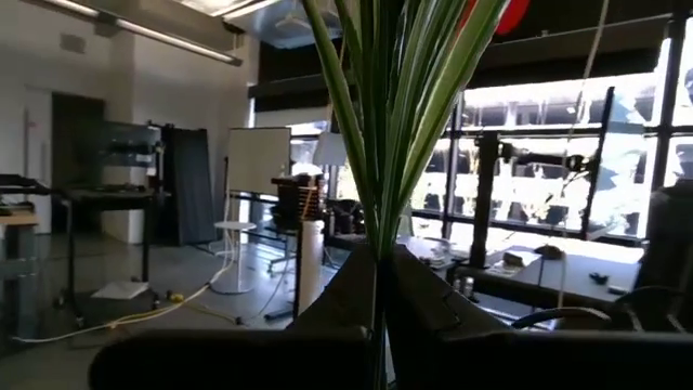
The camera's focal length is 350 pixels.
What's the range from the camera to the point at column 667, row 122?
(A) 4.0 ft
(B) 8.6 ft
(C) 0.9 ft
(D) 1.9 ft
B
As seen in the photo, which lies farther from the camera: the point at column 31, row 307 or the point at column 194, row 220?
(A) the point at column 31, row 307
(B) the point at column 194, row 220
B
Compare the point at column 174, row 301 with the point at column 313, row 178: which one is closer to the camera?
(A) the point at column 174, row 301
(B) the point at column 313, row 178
B
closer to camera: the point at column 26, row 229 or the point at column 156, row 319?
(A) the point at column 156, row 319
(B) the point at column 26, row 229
B
